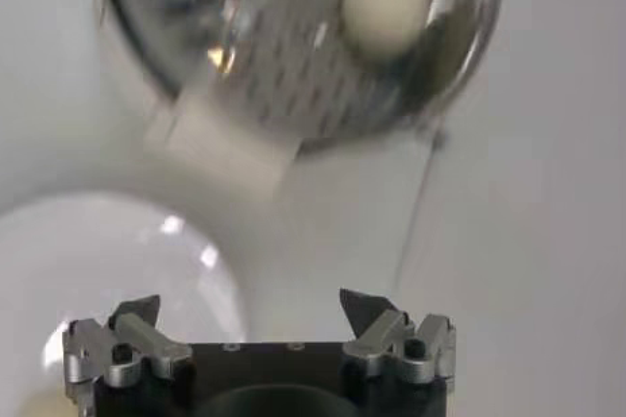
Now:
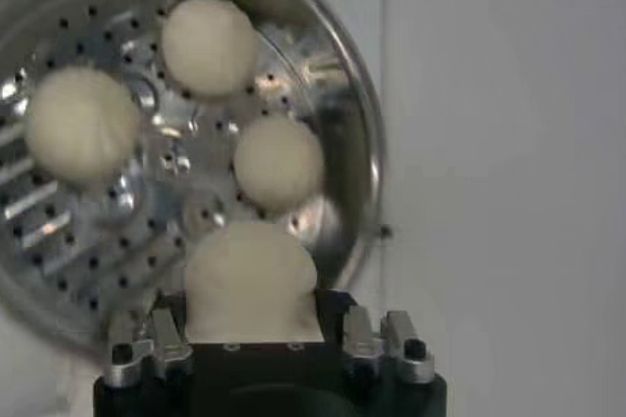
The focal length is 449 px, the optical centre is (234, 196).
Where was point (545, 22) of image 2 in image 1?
out of view
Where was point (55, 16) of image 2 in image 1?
out of view
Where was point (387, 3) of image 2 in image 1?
out of view
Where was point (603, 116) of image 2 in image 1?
out of view
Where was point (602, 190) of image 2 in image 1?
out of view
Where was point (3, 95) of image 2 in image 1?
out of view
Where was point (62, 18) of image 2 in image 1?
out of view
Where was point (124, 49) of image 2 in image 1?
out of view
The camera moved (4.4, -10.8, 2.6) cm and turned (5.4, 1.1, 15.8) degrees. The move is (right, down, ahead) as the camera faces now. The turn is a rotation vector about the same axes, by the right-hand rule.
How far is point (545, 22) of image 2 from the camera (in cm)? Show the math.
Same point in image 1: out of view, so can't triangulate
Depth ≈ 48.3 cm
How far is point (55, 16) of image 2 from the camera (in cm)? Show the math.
Same point in image 1: out of view, so can't triangulate
Depth ≈ 32.4 cm
